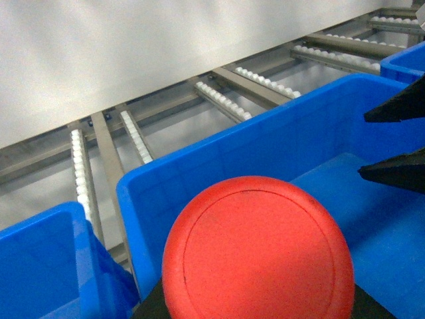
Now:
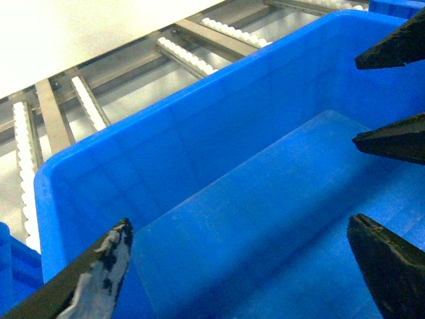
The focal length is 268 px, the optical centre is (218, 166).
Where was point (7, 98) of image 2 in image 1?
[66, 126]
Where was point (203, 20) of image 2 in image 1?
[236, 69]
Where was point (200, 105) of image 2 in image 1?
[240, 141]
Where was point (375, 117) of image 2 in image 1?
hidden
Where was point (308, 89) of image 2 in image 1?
[328, 134]
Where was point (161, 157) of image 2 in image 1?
[206, 180]
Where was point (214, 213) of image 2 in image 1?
hidden
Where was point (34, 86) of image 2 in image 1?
[89, 117]
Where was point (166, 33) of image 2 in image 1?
[203, 78]
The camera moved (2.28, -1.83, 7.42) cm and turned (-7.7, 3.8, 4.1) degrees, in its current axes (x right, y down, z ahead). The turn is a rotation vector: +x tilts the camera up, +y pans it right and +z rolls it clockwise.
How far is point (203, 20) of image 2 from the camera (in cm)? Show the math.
In image 1: (236, 69)
Lens distortion: small
Without the rotation = (236, 69) rotated by (7.7, -3.8, -4.1) degrees = (210, 26)
Shift in x = 210 - 203 = 7 px, too small to triangulate
Estimated depth ≈ 88.6 cm
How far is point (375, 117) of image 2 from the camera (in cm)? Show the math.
In image 1: hidden, so can't triangulate
Estimated depth ≈ 39.1 cm
